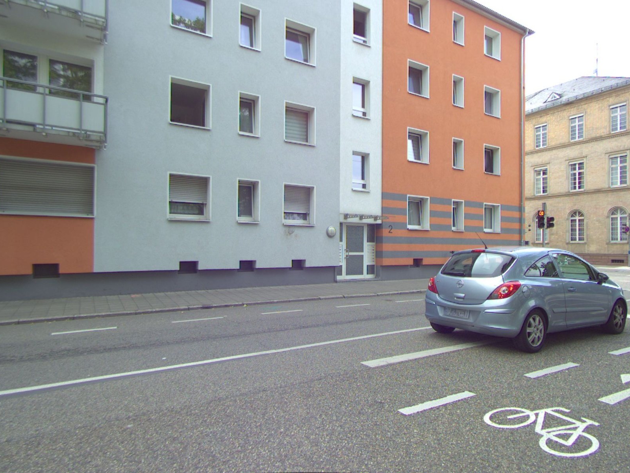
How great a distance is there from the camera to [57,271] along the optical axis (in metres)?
10.0

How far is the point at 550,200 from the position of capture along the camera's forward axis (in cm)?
3539

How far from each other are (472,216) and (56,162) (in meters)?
16.5

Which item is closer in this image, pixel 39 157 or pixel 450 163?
pixel 39 157

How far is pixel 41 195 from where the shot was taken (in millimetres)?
9937

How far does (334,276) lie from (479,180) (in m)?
9.32

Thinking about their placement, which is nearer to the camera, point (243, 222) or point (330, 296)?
point (330, 296)

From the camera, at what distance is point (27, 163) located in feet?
32.2

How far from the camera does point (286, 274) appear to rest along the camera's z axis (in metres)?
13.5

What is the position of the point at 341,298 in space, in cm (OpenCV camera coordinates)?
(71, 163, 1053)

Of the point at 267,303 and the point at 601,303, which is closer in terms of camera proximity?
the point at 601,303

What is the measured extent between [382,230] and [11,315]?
470 inches

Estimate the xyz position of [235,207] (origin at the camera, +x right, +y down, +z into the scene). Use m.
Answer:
(-2.59, -0.90, 12.64)

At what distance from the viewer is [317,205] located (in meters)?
14.0

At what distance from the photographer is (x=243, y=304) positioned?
9.65 meters

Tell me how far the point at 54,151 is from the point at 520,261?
426 inches

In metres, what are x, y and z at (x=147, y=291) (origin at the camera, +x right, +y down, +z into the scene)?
(-4.70, 1.49, 10.77)

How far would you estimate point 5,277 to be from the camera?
947 centimetres

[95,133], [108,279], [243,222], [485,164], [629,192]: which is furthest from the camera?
[629,192]

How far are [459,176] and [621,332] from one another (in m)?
12.3

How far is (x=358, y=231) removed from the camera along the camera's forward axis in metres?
15.6

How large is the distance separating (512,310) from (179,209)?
31.6 feet

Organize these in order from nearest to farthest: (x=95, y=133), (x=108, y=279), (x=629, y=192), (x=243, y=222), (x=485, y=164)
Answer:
(x=95, y=133)
(x=108, y=279)
(x=243, y=222)
(x=485, y=164)
(x=629, y=192)
